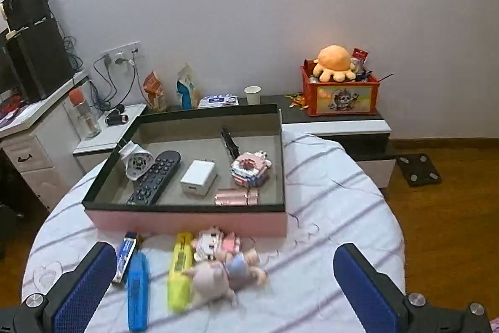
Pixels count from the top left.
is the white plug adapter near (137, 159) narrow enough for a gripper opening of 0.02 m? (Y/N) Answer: N
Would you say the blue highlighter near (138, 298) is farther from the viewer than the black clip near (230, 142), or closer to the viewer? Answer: closer
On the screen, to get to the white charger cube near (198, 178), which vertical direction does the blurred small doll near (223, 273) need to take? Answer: up
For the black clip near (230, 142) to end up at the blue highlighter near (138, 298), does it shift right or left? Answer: left
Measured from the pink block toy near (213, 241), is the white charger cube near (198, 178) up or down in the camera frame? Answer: up
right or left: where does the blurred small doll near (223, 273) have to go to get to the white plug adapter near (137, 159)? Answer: left
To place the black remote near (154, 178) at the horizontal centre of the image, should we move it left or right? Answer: right
